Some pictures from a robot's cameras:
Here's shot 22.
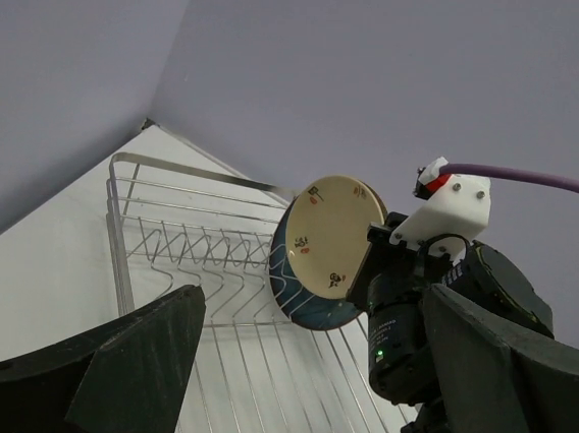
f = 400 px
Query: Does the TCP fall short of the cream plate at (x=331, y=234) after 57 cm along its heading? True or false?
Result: false
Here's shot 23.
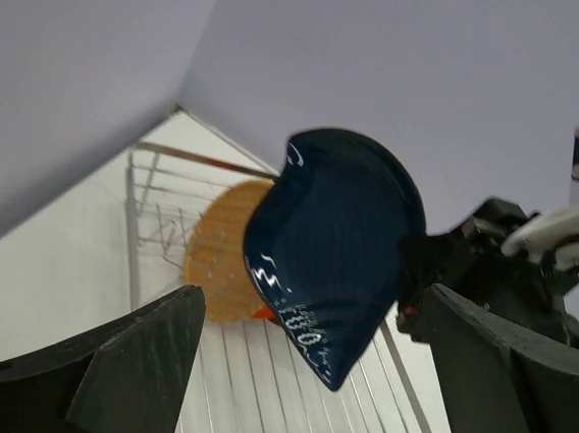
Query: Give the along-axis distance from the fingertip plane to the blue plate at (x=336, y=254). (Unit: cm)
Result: approx. 12.7 cm
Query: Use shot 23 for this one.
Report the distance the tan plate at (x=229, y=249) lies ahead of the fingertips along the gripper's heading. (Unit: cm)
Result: approx. 22.1 cm
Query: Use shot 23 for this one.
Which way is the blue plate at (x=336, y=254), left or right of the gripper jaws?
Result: right
